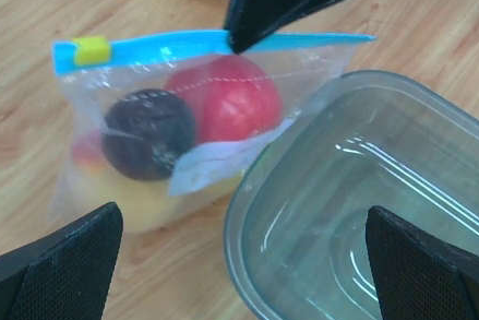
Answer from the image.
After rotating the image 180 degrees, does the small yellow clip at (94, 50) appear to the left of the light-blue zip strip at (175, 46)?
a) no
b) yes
a
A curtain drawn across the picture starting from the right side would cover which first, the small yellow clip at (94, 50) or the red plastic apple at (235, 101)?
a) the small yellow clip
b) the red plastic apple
b
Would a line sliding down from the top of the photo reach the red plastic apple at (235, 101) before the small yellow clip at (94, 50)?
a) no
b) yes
a
